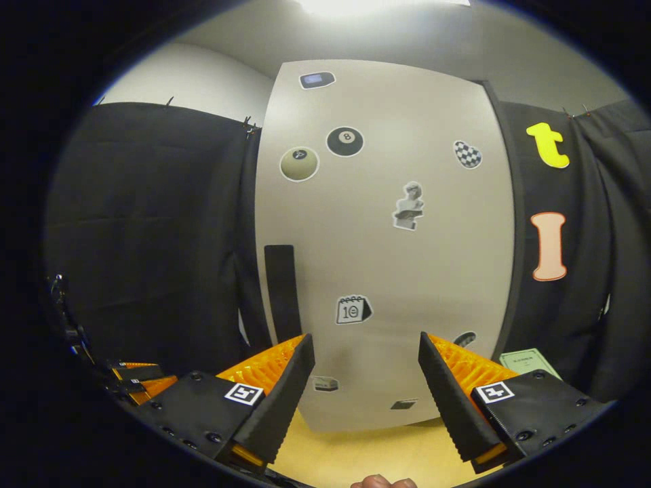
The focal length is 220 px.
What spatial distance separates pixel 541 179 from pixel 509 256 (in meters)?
0.662

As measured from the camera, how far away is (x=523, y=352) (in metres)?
0.383

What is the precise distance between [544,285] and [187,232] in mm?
1615

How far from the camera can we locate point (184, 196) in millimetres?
961

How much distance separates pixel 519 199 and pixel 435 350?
0.910 feet

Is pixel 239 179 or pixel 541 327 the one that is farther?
pixel 239 179

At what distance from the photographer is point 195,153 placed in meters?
0.995

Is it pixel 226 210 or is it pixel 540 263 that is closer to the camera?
pixel 540 263

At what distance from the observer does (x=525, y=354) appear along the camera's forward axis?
1.216 feet

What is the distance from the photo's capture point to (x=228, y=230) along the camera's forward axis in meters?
1.015

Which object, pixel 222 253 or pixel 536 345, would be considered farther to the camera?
pixel 222 253

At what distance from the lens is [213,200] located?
40.79 inches

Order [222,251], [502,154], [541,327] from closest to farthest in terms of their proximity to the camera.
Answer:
1. [502,154]
2. [541,327]
3. [222,251]

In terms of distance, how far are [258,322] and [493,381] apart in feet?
3.571

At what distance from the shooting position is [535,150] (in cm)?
46.6

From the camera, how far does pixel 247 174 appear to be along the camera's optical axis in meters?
1.024

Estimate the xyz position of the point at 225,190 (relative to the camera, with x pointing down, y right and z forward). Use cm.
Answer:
(-31.2, -53.6, 102.7)

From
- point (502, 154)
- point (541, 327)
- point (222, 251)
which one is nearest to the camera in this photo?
point (502, 154)

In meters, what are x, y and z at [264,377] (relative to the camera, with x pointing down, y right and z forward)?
(0.076, -0.035, 0.088)

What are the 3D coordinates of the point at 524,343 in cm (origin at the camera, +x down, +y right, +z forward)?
(45.0, 75.1, 48.5)

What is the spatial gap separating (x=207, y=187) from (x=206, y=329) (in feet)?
2.866

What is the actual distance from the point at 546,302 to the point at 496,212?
0.689 metres

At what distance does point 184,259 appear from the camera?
950 mm
